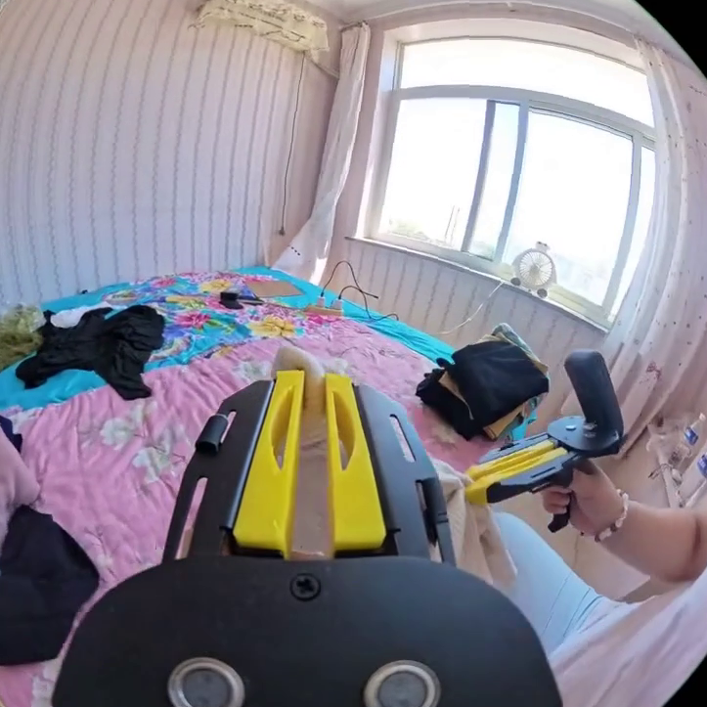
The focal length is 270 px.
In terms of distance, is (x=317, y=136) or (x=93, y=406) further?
(x=317, y=136)

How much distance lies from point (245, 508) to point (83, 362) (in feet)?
3.316

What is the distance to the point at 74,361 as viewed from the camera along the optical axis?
0.599 m

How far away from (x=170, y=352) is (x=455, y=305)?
168.9cm

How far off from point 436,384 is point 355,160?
2011 millimetres

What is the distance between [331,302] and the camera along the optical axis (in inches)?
61.18

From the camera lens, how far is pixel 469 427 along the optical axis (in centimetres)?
73.6

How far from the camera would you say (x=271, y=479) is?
7.0 cm

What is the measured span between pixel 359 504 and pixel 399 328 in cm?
135.0

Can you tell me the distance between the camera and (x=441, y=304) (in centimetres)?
187.7

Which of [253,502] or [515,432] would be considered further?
[515,432]

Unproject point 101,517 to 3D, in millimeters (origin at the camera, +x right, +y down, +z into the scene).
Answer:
(-437, 288, 293)

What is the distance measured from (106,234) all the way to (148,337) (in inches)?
40.83

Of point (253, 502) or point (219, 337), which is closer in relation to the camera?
point (253, 502)

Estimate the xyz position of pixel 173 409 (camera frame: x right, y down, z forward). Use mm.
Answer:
(-449, 137, 585)

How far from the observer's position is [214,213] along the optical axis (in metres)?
1.624

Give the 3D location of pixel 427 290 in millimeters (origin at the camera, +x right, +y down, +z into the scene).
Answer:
(533, -444, 1917)

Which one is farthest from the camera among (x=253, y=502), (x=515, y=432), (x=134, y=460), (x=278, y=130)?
(x=278, y=130)

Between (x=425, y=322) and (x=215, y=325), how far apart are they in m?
1.450

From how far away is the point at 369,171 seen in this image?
1.961 meters

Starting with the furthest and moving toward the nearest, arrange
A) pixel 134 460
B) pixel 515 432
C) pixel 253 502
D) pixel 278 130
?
pixel 278 130
pixel 515 432
pixel 134 460
pixel 253 502

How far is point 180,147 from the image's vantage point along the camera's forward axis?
1.223 metres

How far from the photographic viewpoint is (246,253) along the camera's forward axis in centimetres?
196.2
